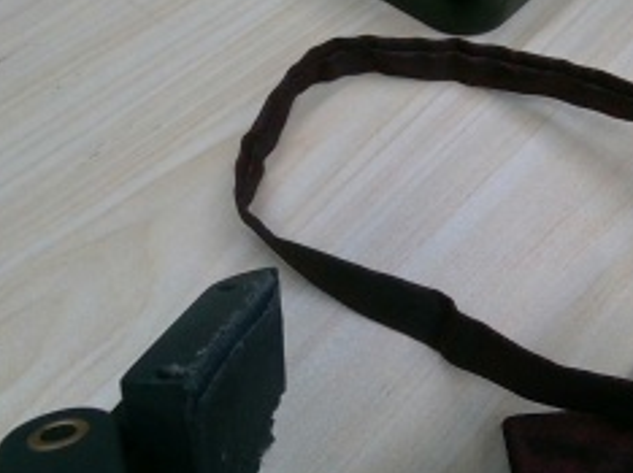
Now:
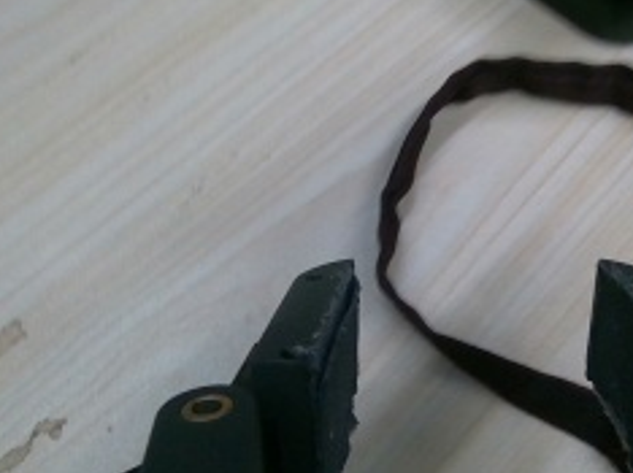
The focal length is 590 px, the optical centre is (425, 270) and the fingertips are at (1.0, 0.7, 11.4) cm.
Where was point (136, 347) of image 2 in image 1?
[23, 277]
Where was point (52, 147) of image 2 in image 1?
out of view
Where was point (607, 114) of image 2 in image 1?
[450, 87]
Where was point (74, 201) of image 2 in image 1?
out of view
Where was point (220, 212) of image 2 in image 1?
[112, 169]
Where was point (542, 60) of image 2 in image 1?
[387, 37]
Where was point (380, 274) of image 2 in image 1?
[241, 209]
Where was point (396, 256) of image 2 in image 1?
[261, 196]
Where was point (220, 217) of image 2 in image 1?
[112, 173]
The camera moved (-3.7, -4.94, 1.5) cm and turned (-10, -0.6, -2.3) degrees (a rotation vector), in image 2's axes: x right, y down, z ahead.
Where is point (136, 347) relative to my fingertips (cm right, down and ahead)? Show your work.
Same point in image 1: (23, 277)
Lens distortion: small
Corrected for the turn = (23, 277) rotated by (10, 0.6, 2.3) degrees = (28, 157)
Shift in y = 157 − 347 = -190 px
Pixels from centre = 157 − 270 = -113 px
Depth = (focal length × move down − pixels from centre × move ahead) ÷ shift = (590 × (-4.94) − (-113) × 1.5) ÷ (-190) = (-2914.6 − (-169.5)) ÷ (-190) = -2745.1 ÷ (-190) = 14.4 cm
Right of the camera = (x − centre x) × depth ÷ focal length = (136 − 425) × 14.4 ÷ 590 = -7.1 cm
Down from the camera = (y − centre y) × depth ÷ focal length = (347 − 270) × 14.4 ÷ 590 = 1.9 cm
From the fingertips = (right, down, depth) − fingertips = (-7.1, 1.9, 14.4) − (1.0, 0.7, 11.4) = (-8.1, 1.2, 3.0) cm
Between the fingers? no
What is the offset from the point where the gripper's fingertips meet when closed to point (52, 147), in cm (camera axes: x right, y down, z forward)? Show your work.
Same point in image 1: out of view, so can't triangulate
Depth ≈ 16.0 cm
Right of the camera = (x − centre x) × depth ÷ focal length = (52 − 425) × 16.0 ÷ 590 = -10.1 cm
Down from the camera = (y − centre y) × depth ÷ focal length = (147 − 270) × 16.0 ÷ 590 = -3.3 cm
From the fingertips = (right, down, depth) − fingertips = (-10.1, -3.3, 16.0) − (1.0, 0.7, 11.4) = (-11.1, -4.0, 4.6) cm
Between the fingers? no
